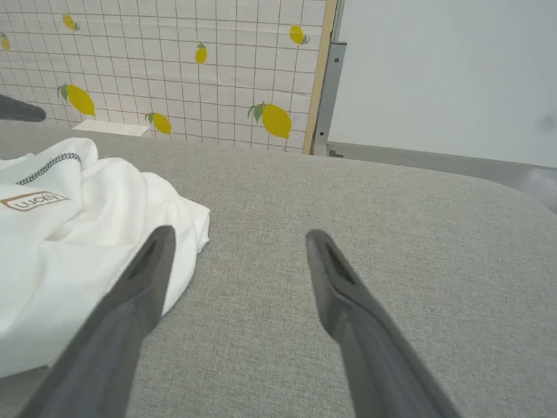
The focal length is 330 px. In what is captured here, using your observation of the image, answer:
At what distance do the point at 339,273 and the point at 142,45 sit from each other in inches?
34.31

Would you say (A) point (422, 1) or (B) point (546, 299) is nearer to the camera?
(B) point (546, 299)

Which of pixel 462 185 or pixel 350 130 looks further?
pixel 350 130

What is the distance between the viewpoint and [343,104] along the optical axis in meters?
0.987

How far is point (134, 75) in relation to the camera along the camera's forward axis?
2.680 feet

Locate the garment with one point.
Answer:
[1,261]

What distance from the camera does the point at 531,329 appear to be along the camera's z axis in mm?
251

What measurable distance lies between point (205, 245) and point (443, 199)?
0.253 meters

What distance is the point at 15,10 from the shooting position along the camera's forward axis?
73.6cm

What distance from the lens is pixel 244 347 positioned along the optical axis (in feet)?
0.660

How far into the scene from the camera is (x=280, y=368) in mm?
195

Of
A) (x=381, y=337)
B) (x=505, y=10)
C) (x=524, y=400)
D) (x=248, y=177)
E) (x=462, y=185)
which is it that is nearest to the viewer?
(x=381, y=337)

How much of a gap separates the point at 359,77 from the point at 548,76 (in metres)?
0.455

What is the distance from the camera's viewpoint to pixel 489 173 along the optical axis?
1.069m

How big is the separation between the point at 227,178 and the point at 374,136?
795 mm

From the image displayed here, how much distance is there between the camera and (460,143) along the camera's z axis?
1030mm

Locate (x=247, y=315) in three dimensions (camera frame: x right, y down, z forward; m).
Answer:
(-0.021, 0.071, 0.220)

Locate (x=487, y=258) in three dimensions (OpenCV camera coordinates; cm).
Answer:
(17.5, 4.2, 30.5)
